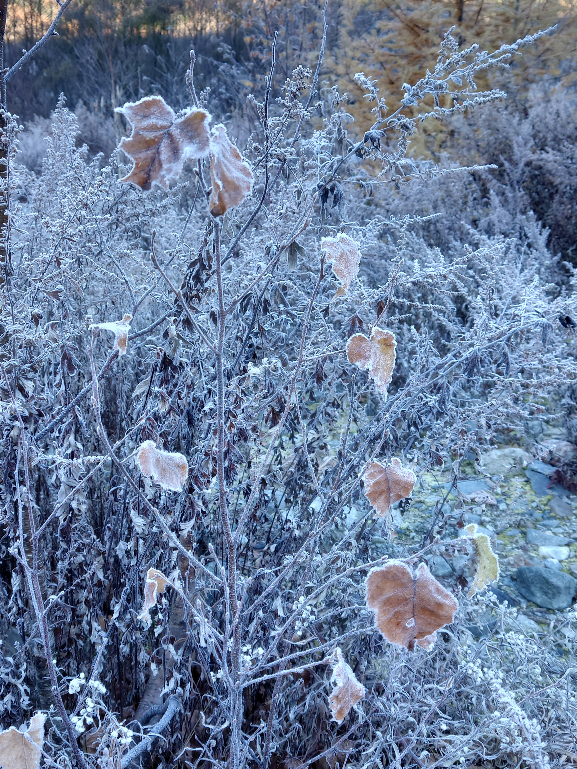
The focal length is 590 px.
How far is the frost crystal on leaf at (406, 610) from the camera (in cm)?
71.3
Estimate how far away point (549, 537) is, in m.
2.17
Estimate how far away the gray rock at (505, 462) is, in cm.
259.8
